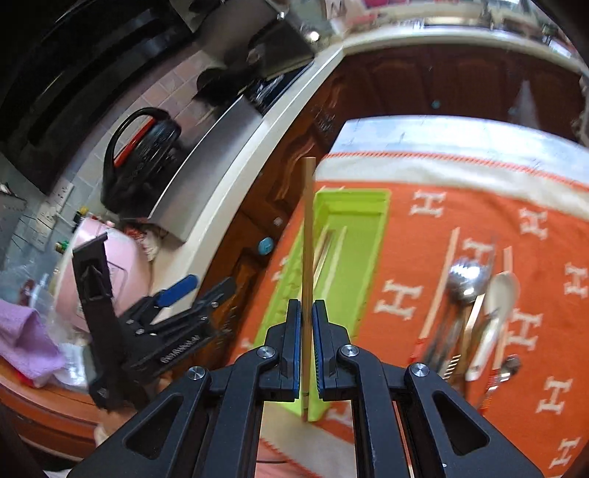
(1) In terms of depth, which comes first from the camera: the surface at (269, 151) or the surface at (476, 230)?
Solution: Of the surface at (269, 151) and the surface at (476, 230), the lower depth value goes to the surface at (476, 230).
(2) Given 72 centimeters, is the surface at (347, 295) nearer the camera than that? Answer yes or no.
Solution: Yes
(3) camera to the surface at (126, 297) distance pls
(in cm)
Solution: The distance between the lens and the surface at (126, 297) is 31.7 centimeters.
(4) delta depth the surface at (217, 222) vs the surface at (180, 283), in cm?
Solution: Seen from the camera, the surface at (217, 222) lies further off than the surface at (180, 283) by about 14.7 centimeters.
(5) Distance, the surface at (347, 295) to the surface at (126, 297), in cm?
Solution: Straight-line distance, the surface at (347, 295) to the surface at (126, 297): 39.0 centimeters.
